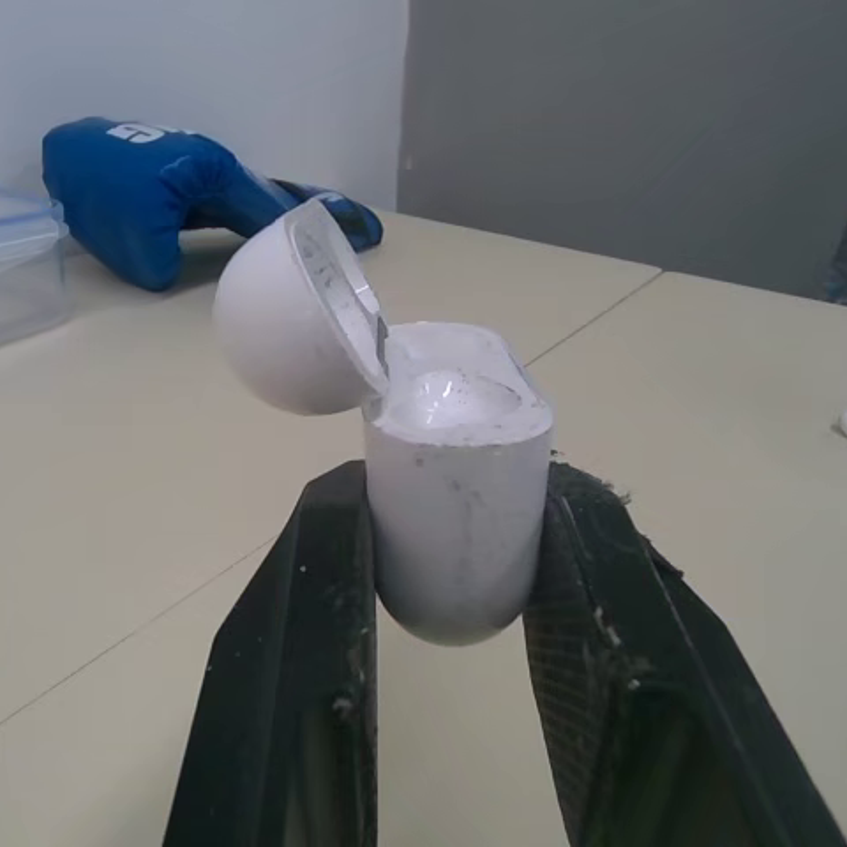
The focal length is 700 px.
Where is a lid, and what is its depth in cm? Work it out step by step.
Position in the image: (300, 327)
Edge pixels: (256, 235), (343, 410)
Size in the image = √((343 - 256)² + (410 - 235)²) = 195 px
True size ≈ 2.0 cm
Depth = focal length × true size / size in the image = 700 × 2.0 / 195 = 7.2 cm
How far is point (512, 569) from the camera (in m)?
0.08
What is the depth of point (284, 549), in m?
0.07
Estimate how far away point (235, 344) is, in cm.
7.2
